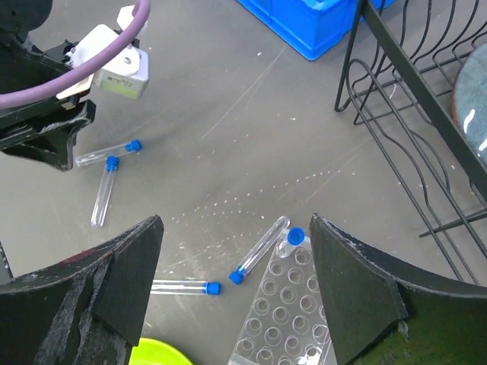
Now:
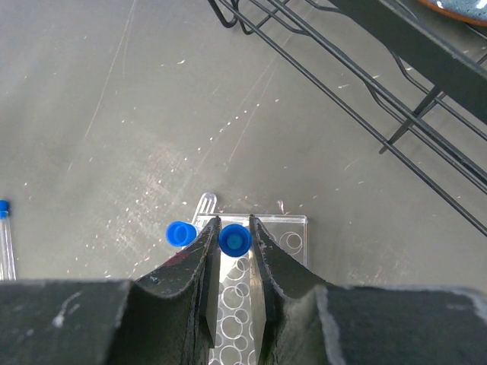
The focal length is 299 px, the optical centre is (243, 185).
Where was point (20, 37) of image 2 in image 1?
[174, 49]
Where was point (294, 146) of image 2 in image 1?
[356, 209]
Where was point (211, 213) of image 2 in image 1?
[282, 232]
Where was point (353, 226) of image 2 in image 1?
hidden
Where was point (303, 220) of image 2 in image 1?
hidden
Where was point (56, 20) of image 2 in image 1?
[207, 50]
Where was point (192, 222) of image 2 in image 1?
[264, 233]
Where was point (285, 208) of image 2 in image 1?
hidden
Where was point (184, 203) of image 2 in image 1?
[262, 217]
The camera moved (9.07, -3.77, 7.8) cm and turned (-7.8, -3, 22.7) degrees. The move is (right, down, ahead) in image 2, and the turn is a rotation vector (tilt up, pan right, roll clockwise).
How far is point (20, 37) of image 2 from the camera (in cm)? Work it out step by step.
In image 1: (174, 49)
Lens distortion: small
With the camera's turn undone = (174, 49) rotated by (7.8, 3, -22.7) degrees = (128, 37)
Shift in x = 128 - 20 = 108 px
Pixels from centre = 128 - 243 = -115 px
Depth = (focal length * move right - pixels from centre * move ahead) / shift = (299 * 9.07 - (-115) * 7.8) / 108 = (2711.93 - (-897)) / 108 = 3608.93 / 108 = 33.4 cm
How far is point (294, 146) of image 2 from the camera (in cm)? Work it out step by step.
In image 1: (356, 209)
Lens distortion: small
With the camera's turn undone = (356, 209) rotated by (7.8, 3, -22.7) degrees = (367, 119)
Shift in x = 367 - 294 = 73 px
Pixels from centre = 367 - 243 = 124 px
Depth = (focal length * move right - pixels from centre * move ahead) / shift = (299 * 9.07 - 124 * 7.8) / 73 = (2711.93 - 967.2) / 73 = 1744.73 / 73 = 23.9 cm
